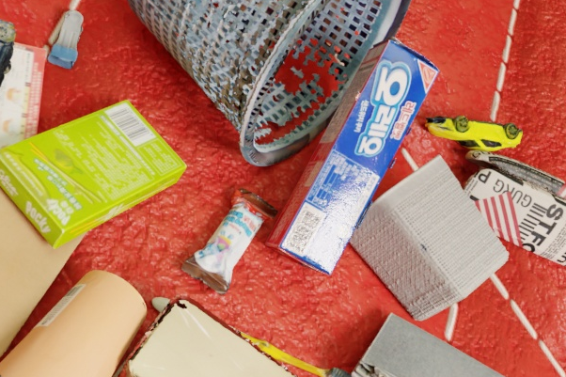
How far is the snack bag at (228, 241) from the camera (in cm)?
75.5
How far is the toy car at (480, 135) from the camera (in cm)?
89.7
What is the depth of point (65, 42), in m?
0.783
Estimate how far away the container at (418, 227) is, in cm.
78.8
